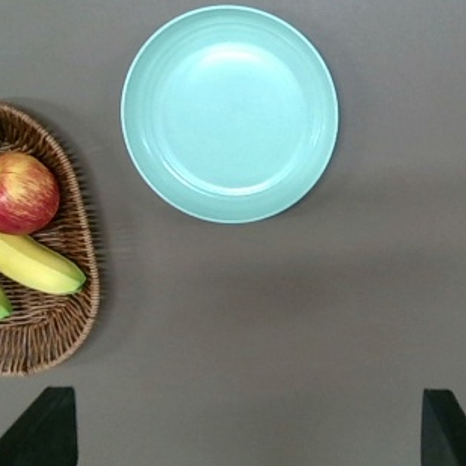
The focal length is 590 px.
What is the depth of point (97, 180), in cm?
57.2
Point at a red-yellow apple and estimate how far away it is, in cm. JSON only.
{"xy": [9, 192], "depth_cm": 50.5}
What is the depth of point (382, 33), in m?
0.531
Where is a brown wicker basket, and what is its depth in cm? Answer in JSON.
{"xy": [44, 331], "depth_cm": 59.5}
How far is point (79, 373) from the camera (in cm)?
61.5
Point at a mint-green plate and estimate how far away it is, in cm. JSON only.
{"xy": [228, 112], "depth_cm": 54.6}
